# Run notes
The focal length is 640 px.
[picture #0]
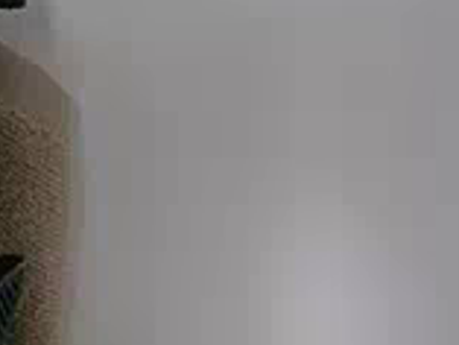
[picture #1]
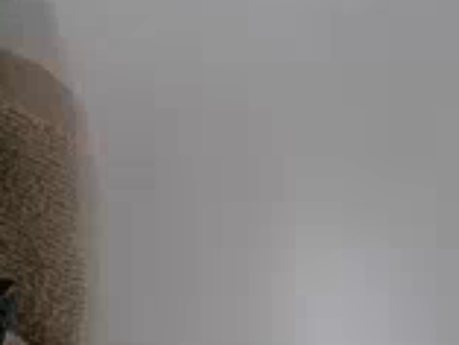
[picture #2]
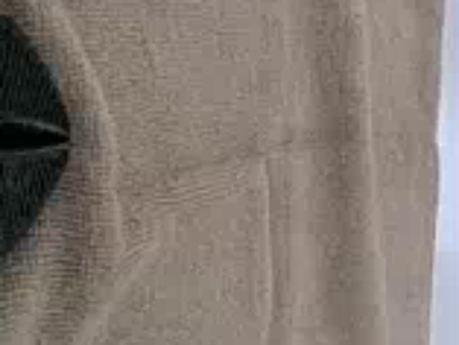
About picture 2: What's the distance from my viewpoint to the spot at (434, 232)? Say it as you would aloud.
thirty-nine centimetres

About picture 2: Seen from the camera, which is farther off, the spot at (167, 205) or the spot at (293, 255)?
the spot at (293, 255)

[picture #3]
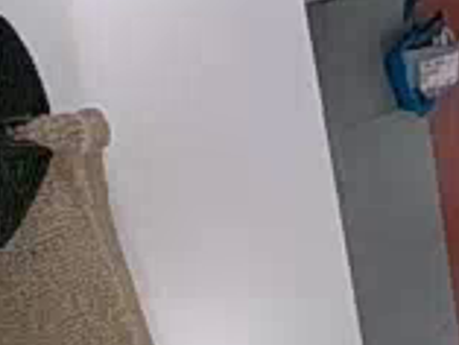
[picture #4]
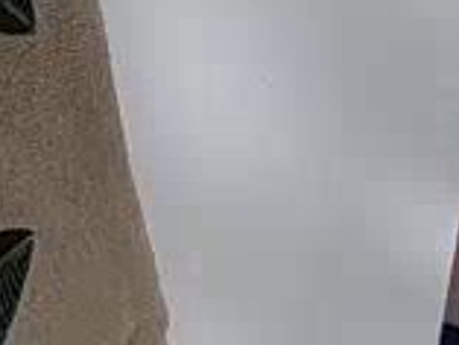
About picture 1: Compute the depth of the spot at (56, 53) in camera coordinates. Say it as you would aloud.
twenty-three centimetres

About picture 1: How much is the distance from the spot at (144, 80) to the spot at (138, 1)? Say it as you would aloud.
three centimetres

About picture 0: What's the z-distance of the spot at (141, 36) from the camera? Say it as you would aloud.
twenty-four centimetres

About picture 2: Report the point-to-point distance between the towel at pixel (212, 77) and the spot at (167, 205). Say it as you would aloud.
five centimetres

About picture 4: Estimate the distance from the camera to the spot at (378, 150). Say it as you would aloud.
forty-seven centimetres

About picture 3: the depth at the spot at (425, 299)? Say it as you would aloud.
two hundred thirteen centimetres

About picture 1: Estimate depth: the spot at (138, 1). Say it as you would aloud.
twenty-four centimetres

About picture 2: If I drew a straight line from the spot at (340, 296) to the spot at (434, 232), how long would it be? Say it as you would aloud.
ten centimetres

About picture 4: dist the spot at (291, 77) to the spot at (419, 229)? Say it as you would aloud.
thirty-one centimetres

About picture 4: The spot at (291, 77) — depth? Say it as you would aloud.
thirty-five centimetres

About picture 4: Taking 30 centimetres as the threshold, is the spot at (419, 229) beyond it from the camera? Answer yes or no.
yes

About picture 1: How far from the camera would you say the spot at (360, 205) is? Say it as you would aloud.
thirty-two centimetres

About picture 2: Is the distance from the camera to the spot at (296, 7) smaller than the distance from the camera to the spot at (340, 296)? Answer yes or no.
yes

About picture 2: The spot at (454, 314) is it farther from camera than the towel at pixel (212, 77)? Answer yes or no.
yes

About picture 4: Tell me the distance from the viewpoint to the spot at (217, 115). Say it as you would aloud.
thirty-two centimetres

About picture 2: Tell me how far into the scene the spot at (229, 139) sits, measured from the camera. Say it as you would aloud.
twenty-six centimetres

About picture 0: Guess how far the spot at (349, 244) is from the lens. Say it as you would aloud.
thirty-two centimetres

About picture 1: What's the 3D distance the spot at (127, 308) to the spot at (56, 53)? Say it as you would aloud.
ten centimetres

